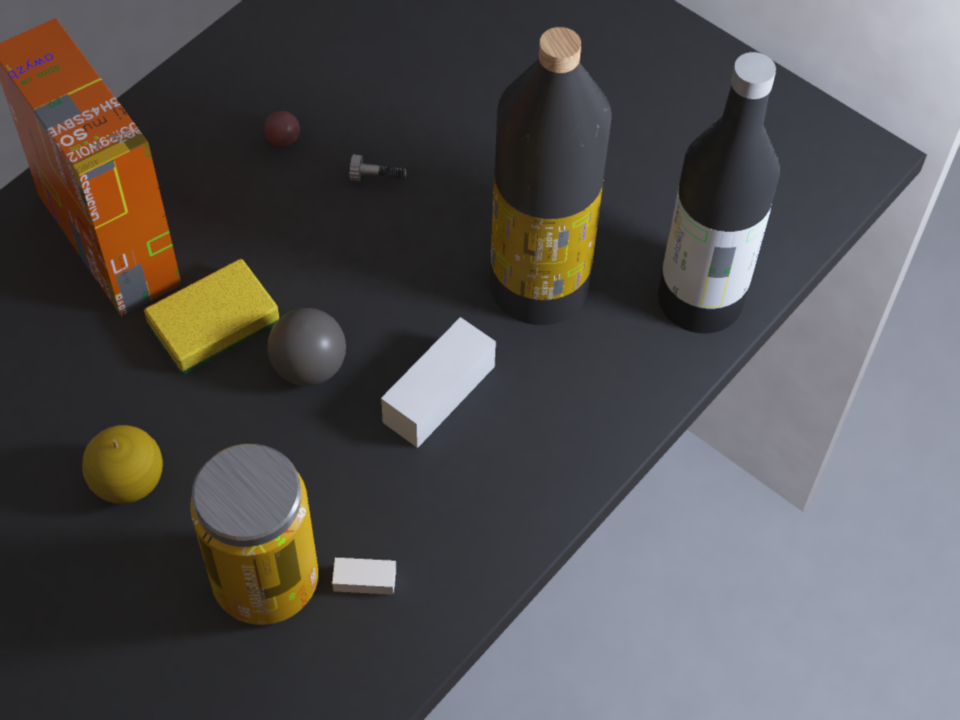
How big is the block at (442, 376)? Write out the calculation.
Physical span ≈ 11.0 cm
Endpoints: (393, 429), (483, 334)
Apparent span = √((483 - 393)² + (429 - 334)²) = 131 px
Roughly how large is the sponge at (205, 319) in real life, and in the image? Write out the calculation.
Physical span ≈ 9.9 cm
Endpoints: (161, 343), (263, 288)
Apparent span = √((263 - 161)² + (343 - 288)²) = 116 px
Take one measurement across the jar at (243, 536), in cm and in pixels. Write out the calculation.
Physical span ≈ 8.1 cm
Endpoints: (201, 549), (309, 518)
Apparent span = √((309 - 201)² + (549 - 518)²) = 112 px
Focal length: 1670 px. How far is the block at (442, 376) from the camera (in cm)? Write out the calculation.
Depth = focal length × physical span / apparent span = 1670 × 11.0 / 131 = 140.2 cm
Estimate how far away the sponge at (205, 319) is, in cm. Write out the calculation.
Depth = focal length × physical span / apparent span = 1670 × 9.9 / 116 = 142.5 cm
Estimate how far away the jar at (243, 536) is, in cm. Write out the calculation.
Depth = focal length × physical span / apparent span = 1670 × 8.1 / 112 = 120.8 cm
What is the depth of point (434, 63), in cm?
161.1
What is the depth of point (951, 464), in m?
2.289
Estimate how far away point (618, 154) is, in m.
1.557
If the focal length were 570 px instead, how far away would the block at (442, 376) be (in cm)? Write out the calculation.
Depth = focal length × physical span / apparent span = 570 × 11.0 / 131 = 47.9 cm
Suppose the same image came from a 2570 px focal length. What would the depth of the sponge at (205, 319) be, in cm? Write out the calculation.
Depth = focal length × physical span / apparent span = 2570 × 9.9 / 116 = 219.3 cm
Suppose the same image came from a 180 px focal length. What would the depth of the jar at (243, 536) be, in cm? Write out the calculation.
Depth = focal length × physical span / apparent span = 180 × 8.1 / 112 = 13.0 cm
